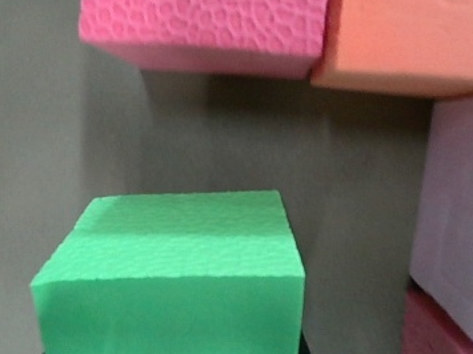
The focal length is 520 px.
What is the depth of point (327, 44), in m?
0.130
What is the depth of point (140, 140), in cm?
18.8
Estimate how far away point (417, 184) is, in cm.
18.1
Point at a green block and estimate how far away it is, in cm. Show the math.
Location: (168, 301)
Edge pixels: (41, 332), (299, 332)
Apparent size = 299 - 41 = 258 px
Physical size ≈ 5.7 cm
Distance from the camera = focal length × physical size / apparent size = 520 × 5.7 / 258 = 11.5 cm
